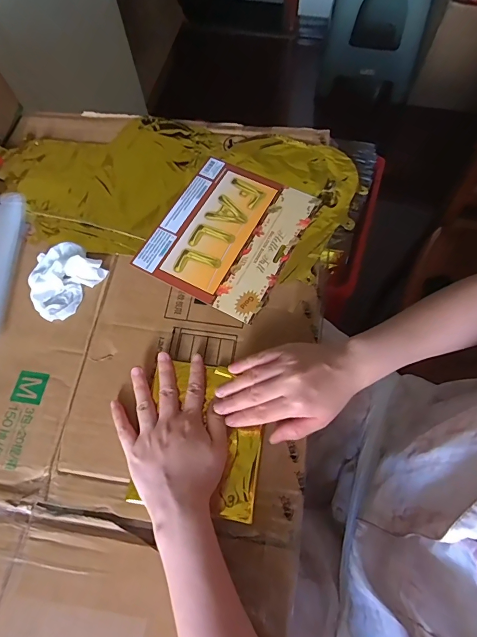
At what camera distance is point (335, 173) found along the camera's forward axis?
51.6 cm

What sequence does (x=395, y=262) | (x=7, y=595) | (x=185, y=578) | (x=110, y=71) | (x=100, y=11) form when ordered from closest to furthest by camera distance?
1. (x=185, y=578)
2. (x=7, y=595)
3. (x=100, y=11)
4. (x=110, y=71)
5. (x=395, y=262)

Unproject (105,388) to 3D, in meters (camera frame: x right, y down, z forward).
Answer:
(-0.141, 0.074, 0.408)

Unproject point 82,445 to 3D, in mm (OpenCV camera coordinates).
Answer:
(-157, 128, 387)

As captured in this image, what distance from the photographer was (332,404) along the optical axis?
1.208 feet

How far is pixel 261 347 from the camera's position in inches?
16.87

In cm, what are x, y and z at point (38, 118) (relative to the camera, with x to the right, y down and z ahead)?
(-29.7, -29.7, 57.0)

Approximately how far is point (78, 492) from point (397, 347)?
0.34m

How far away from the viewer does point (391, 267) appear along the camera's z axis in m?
1.93

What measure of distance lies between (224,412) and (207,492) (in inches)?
2.90

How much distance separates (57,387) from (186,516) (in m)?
0.20

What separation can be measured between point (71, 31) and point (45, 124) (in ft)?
2.96

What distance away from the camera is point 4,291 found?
45.6cm

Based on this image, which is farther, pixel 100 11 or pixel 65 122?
pixel 100 11

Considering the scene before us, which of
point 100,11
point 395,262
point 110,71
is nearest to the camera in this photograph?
point 100,11

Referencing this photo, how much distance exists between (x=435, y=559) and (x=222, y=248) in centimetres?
36.2

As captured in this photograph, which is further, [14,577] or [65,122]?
[65,122]

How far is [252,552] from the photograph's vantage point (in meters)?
0.35

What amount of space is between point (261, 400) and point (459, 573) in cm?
19.5

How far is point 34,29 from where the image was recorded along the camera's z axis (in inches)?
47.82

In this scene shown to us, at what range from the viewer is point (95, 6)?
111.4 cm

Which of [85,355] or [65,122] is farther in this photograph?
[65,122]

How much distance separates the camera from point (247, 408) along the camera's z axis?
367mm
